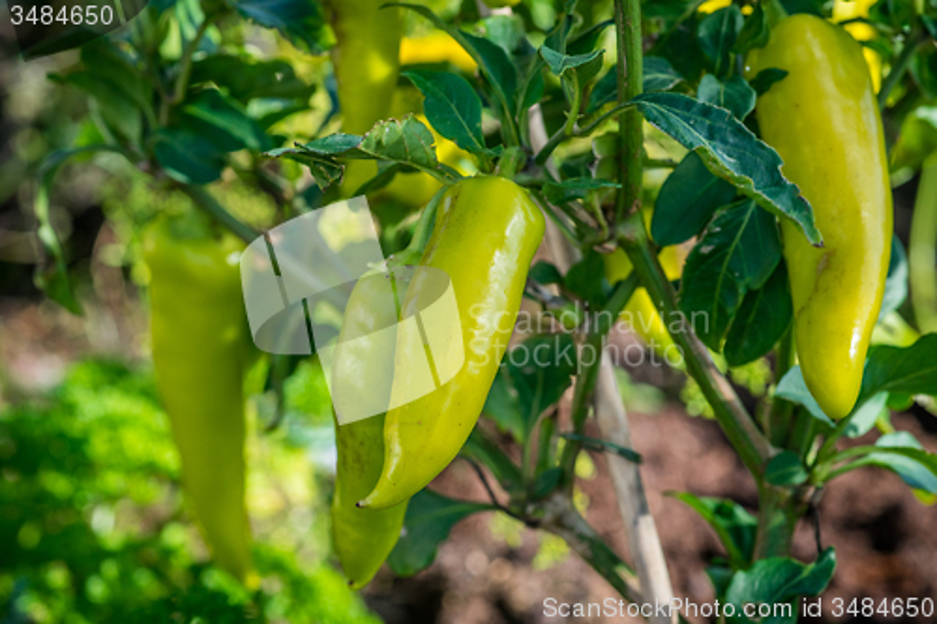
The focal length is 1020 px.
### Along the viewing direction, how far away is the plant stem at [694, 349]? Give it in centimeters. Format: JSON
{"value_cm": 36.8}

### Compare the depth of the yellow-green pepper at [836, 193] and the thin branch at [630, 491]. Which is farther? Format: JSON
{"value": "thin branch"}

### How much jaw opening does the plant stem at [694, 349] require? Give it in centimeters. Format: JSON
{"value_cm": 0.8}

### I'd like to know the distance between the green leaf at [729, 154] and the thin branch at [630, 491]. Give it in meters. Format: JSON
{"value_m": 0.189}

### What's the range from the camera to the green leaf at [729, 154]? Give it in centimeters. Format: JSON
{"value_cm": 29.3}

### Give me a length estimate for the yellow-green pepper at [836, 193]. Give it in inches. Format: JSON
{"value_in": 4.9}

